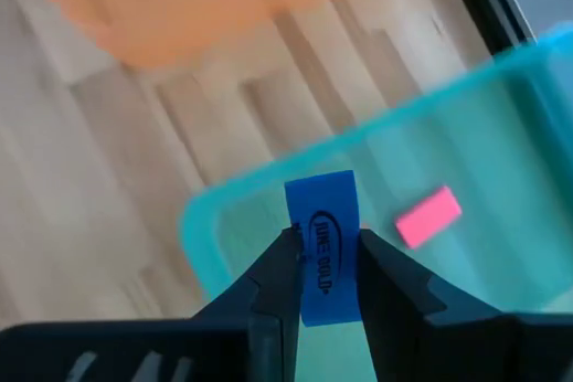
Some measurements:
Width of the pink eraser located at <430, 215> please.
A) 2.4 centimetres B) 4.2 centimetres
A) 2.4 centimetres
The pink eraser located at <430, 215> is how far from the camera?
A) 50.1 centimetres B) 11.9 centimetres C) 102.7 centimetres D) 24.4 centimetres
D) 24.4 centimetres
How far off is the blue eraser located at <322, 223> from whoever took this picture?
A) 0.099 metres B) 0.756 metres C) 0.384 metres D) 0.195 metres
A) 0.099 metres
